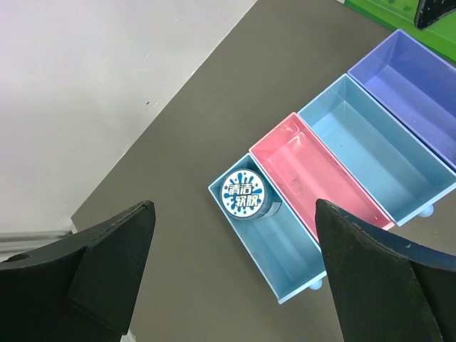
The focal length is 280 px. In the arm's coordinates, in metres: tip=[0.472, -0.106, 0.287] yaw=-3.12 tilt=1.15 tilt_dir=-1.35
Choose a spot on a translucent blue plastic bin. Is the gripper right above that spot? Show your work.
Translucent blue plastic bin: at (279, 244)
Where the gripper would land: (302, 224)
Offset right in the picture ≈ -0.048 m
Offset up in the picture ≈ -0.023 m
Picture right, in the arm's axes = (cos(yaw), sin(yaw)) = (cos(-3.12), sin(-3.12)) = (-1.000, -0.022)
Picture up, in the arm's axes = (-sin(yaw), cos(yaw)) = (0.022, -1.000)
Move = offset right × picture right + offset up × picture up = -0.048 × (-1.000, -0.022) + (-0.023) × (0.022, -1.000) = (0.047, 0.024) m
Goal = tip + move = (0.472, -0.106) + (0.047, 0.024) = (0.519, -0.082) m
Length of the move = √(0.047² + 0.024²) = 0.053 m
Lined up (within 0.02 m)? 0.053 ≥ 0.02, so no
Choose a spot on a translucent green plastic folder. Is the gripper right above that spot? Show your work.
Translucent green plastic folder: at (395, 14)
Where the gripper would land: (302, 224)
Offset right in the picture ≈ 0.131 m
Offset up in the picture ≈ 0.278 m
Picture right, in the arm's axes = (cos(yaw), sin(yaw)) = (cos(-3.12), sin(-3.12)) = (-1.000, -0.022)
Picture up, in the arm's axes = (-sin(yaw), cos(yaw)) = (0.022, -1.000)
Move = offset right × picture right + offset up × picture up = 0.131 × (-1.000, -0.022) + 0.278 × (0.022, -1.000) = (-0.125, -0.281) m
Goal = tip + move = (0.472, -0.106) + (-0.125, -0.281) = (0.347, -0.387) m
Length of the move = √((-0.125)² + (-0.281)²) = 0.308 m
Lined up (within 0.02 m)? 0.308 ≥ 0.02, so no
